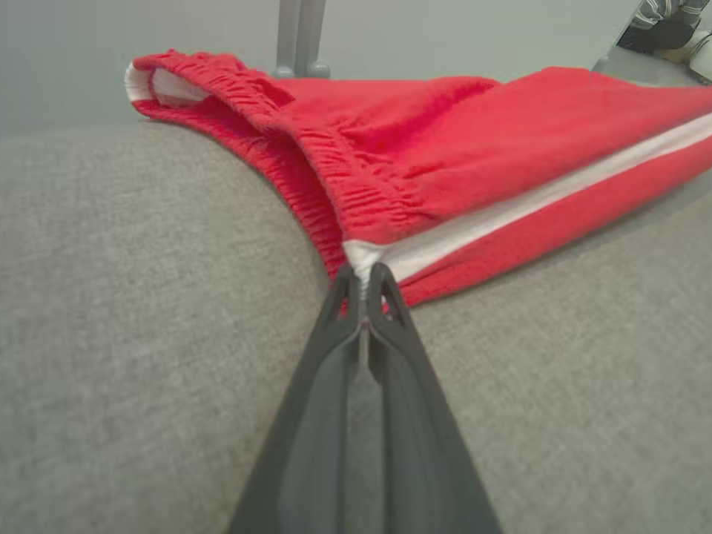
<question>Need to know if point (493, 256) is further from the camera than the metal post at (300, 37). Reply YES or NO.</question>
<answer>NO</answer>
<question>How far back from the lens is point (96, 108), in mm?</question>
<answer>383 millimeters.</answer>
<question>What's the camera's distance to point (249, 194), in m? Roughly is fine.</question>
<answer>The camera is 0.13 meters from point (249, 194).</answer>
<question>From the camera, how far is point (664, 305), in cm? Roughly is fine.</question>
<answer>Point (664, 305) sits about 14 centimeters away.</answer>
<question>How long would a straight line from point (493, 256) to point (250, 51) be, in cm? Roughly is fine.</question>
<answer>Around 45 centimeters, point to point.</answer>
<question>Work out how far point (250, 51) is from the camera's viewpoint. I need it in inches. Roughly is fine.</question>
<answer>About 17 inches.</answer>
